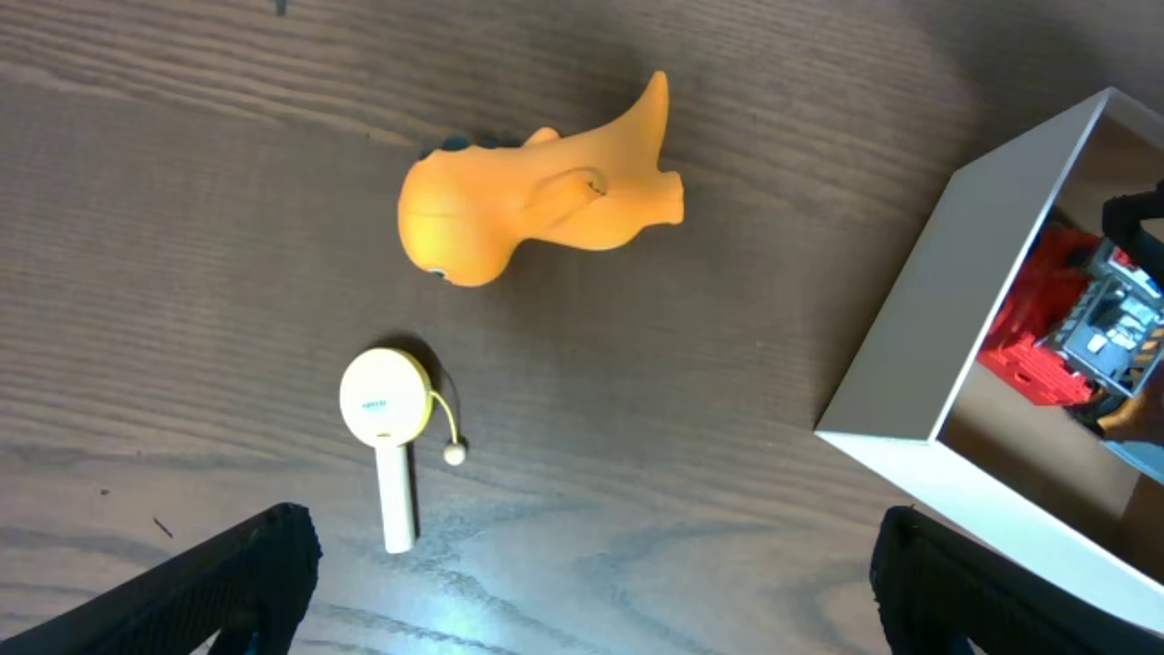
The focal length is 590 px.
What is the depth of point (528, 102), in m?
0.34
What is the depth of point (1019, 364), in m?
0.29
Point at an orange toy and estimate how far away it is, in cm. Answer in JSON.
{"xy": [575, 190], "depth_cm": 25.9}
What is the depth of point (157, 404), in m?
0.30
